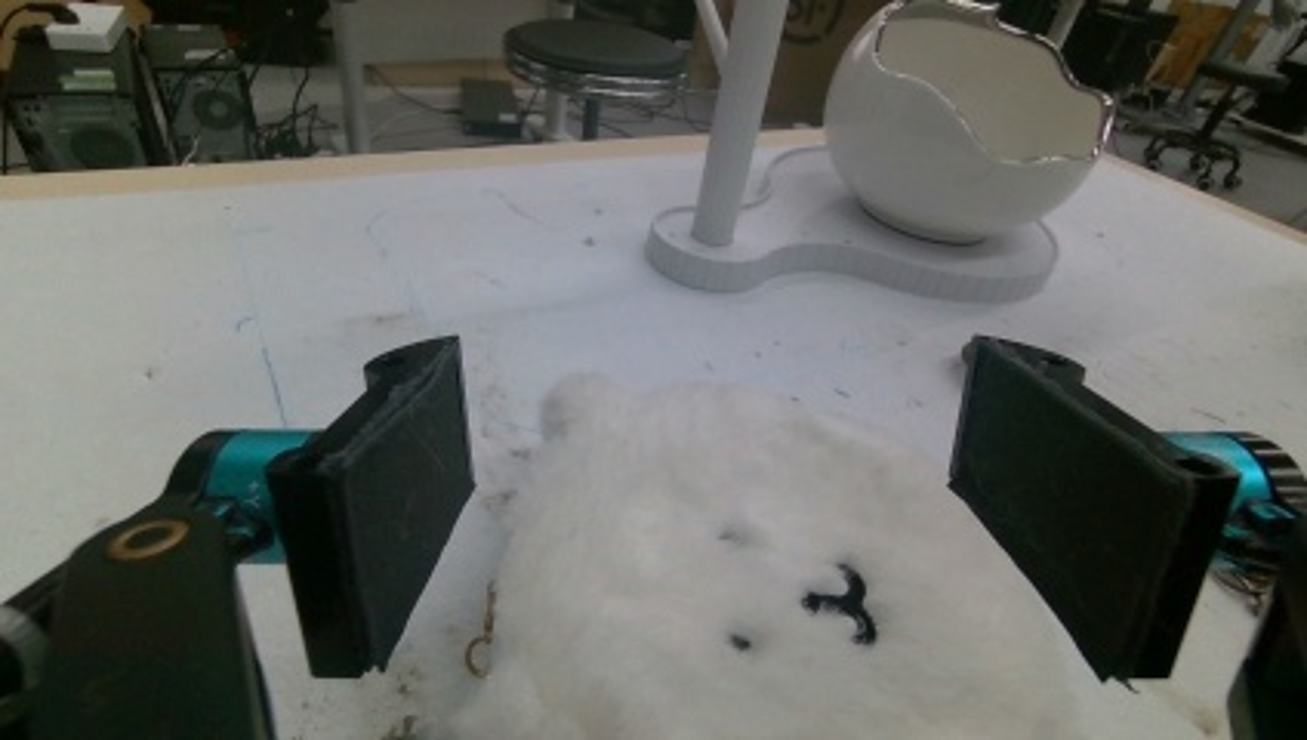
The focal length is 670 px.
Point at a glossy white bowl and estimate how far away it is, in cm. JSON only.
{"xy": [972, 161], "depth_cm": 29.8}
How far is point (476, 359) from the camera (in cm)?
24.0
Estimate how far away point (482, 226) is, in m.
0.318
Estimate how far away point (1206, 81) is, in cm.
313.8
